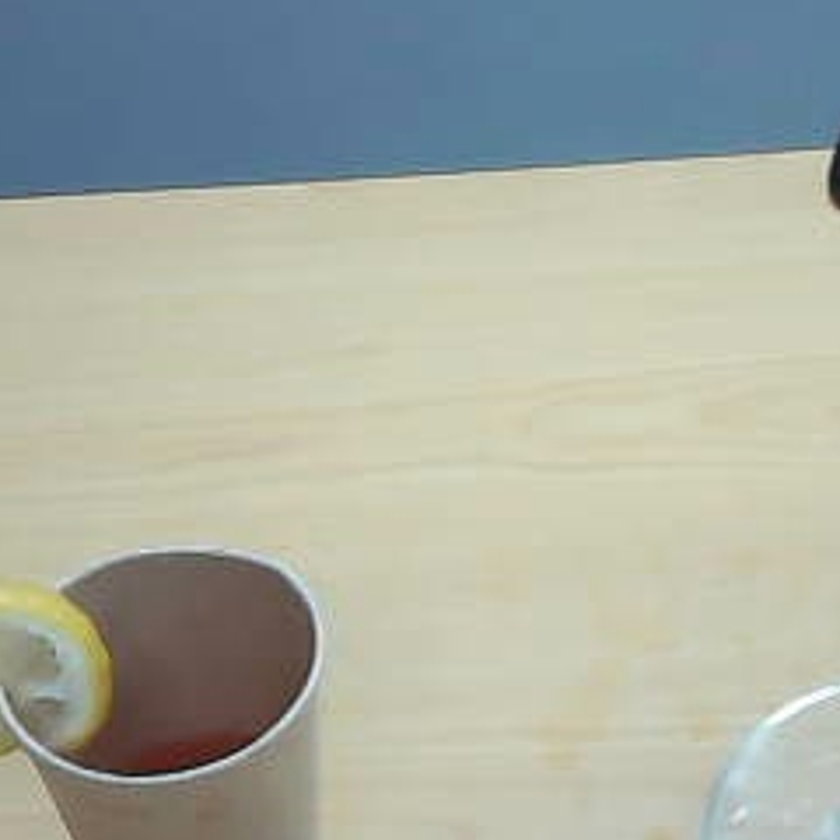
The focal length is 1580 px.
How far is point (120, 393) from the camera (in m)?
0.59
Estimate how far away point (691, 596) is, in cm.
51.4
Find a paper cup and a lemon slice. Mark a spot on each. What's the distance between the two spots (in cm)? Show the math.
Paper cup: at (187, 806), depth: about 34.4 cm
Lemon slice: at (15, 638), depth: about 35.3 cm
Offset across the image: about 5.4 cm
Depth offset = 35.3 - 34.4 = 0.9 cm
Distance = sqrt(offset across the image^2 + depth offset^2) = sqrt(5.4^2 + 0.9^2) = 5.5 cm
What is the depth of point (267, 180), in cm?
71.1
